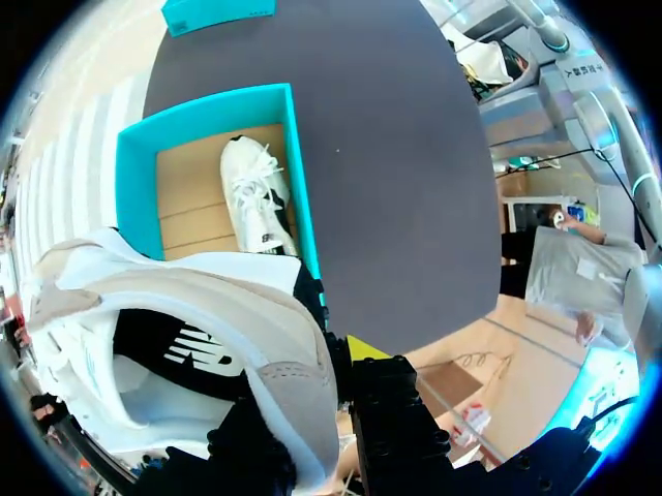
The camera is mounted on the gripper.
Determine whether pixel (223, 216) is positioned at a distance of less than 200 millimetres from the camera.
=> no
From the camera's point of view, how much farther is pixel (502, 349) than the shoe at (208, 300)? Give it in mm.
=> 1848 millimetres
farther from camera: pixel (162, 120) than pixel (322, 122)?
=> no
